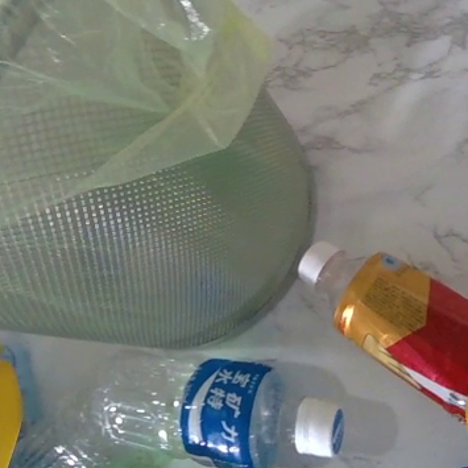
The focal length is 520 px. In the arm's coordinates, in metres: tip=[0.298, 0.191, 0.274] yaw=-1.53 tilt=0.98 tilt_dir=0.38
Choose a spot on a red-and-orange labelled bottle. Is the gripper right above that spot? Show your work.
Red-and-orange labelled bottle: pixel (421, 328)
Spot straight below the gripper: (444, 434)
Gap right in the picture: about 0.004 m
Gap up in the picture: about 0.050 m
Picture right, in the arm's axes = (cos(yaw), sin(yaw)) = (cos(-1.53), sin(-1.53)) = (0.041, -0.999)
Picture up, in the arm's axes = (-sin(yaw), cos(yaw)) = (0.999, 0.041)
Move = gap right * picture right + gap up * picture up = 0.004 * (0.041, -0.999) + 0.050 * (0.999, 0.041) = (0.050, -0.002) m
Target = tip + move = (0.298, 0.191) + (0.050, -0.002) = (0.348, 0.189) m
Length of the move = sqrt(0.050^2 + (-0.002)^2) = 0.050 m
Lined up (within 0.02 m)? 0.050 >= 0.02, so no
